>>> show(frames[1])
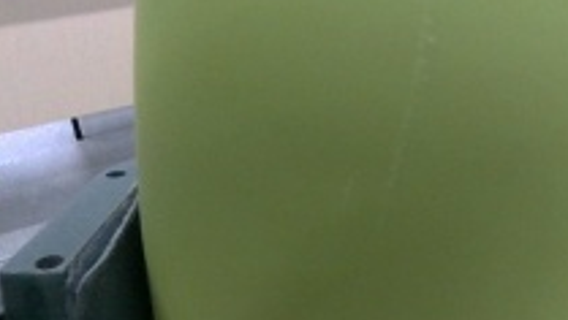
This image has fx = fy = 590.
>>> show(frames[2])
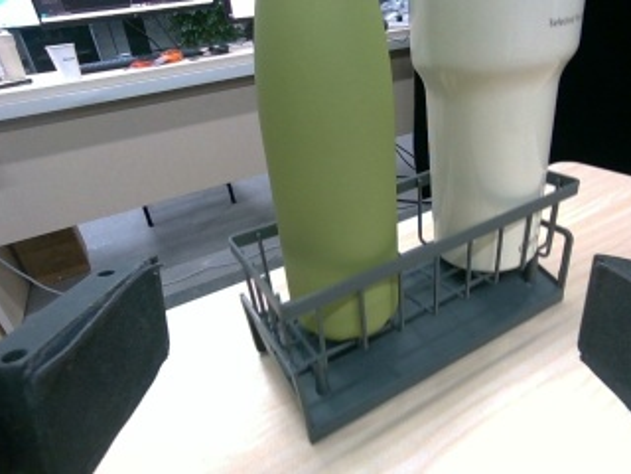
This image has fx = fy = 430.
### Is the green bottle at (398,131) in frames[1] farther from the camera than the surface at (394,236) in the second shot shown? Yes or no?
no

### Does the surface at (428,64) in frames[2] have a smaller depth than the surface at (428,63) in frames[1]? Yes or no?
no

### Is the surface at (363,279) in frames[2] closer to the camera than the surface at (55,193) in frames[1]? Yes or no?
yes

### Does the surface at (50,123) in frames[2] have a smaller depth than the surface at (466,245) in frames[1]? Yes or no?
no

